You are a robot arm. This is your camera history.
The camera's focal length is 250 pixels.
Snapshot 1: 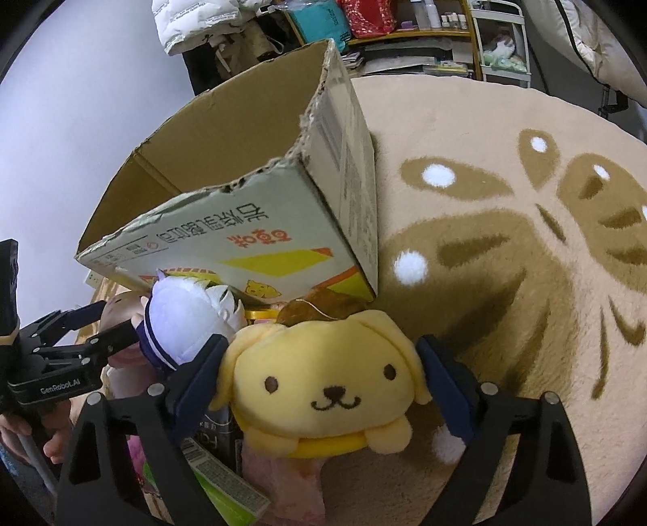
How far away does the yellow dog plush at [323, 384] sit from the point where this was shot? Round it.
8 centimeters
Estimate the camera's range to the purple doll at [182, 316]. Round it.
12 centimeters
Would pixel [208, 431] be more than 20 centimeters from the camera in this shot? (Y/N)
N
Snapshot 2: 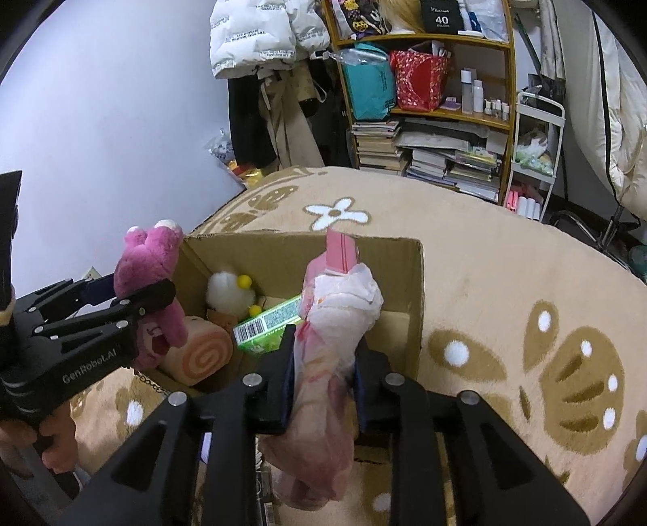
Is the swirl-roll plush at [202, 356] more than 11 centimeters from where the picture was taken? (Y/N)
Y
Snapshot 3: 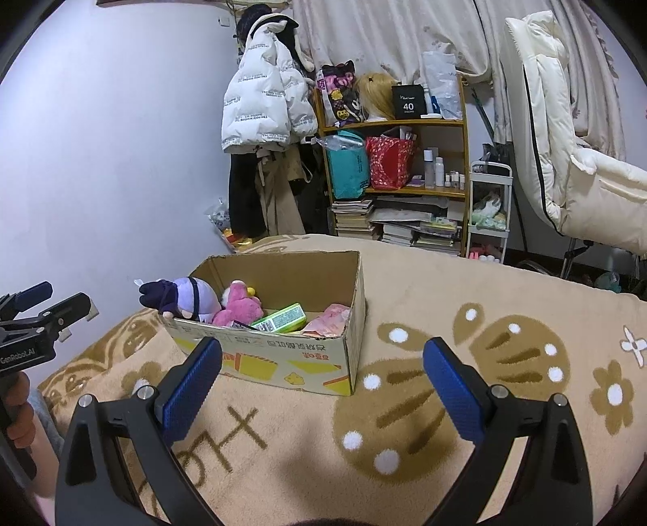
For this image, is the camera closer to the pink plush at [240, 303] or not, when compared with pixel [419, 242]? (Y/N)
Y
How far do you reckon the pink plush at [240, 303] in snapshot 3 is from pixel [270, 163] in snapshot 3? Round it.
101 centimeters
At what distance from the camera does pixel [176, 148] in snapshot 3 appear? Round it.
104 centimeters
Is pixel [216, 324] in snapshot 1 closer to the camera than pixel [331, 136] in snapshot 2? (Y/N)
Y
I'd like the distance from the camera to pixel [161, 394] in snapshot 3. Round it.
6 centimeters
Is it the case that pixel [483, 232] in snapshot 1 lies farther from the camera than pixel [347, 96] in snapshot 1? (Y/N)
Y
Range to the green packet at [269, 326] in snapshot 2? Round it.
21 centimeters
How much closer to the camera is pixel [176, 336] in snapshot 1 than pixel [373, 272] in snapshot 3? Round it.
37 centimeters
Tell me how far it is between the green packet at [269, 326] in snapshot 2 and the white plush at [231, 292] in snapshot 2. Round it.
8 centimeters
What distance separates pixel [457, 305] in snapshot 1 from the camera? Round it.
12 centimeters
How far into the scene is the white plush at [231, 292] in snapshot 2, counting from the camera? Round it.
26 centimeters
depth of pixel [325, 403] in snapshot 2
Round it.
7 centimeters
